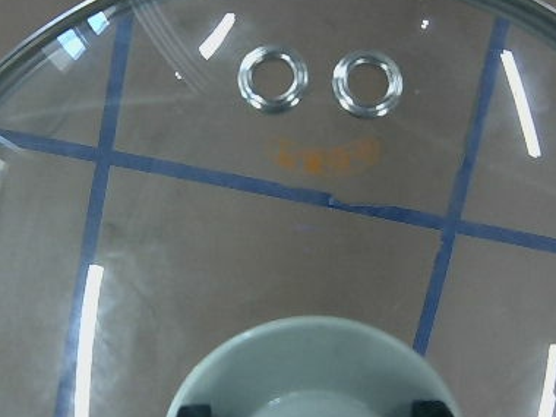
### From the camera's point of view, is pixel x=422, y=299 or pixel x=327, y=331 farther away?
Pixel x=422, y=299.

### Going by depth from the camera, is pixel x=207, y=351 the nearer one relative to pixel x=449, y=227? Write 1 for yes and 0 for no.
1

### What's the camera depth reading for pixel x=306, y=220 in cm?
42.4 cm.

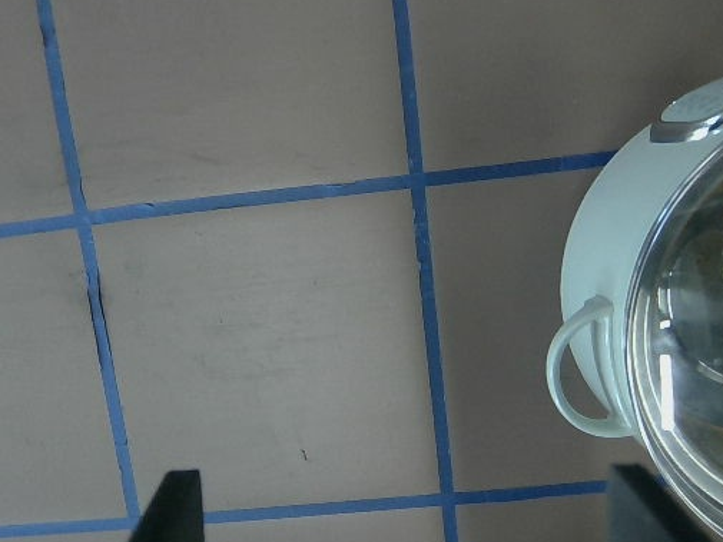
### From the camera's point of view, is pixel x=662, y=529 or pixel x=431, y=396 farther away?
Pixel x=431, y=396.

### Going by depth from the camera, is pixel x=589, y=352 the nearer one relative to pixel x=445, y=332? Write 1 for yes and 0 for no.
1

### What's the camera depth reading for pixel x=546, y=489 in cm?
49.3 cm.

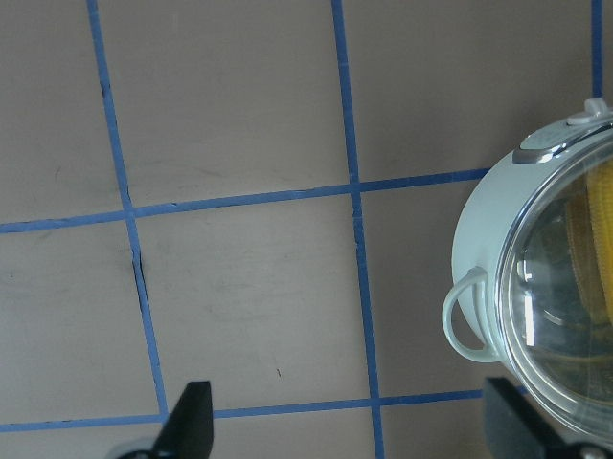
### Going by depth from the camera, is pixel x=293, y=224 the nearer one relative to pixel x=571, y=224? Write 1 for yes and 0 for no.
0

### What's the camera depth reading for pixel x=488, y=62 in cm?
42.4 cm.

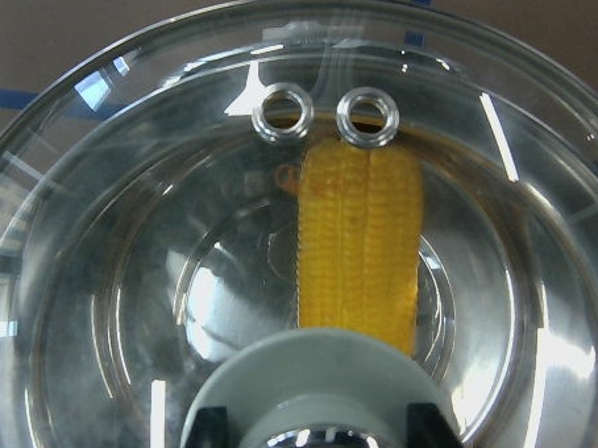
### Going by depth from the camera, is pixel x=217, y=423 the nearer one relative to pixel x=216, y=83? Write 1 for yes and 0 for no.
1

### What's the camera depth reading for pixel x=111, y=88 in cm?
18.2 cm.

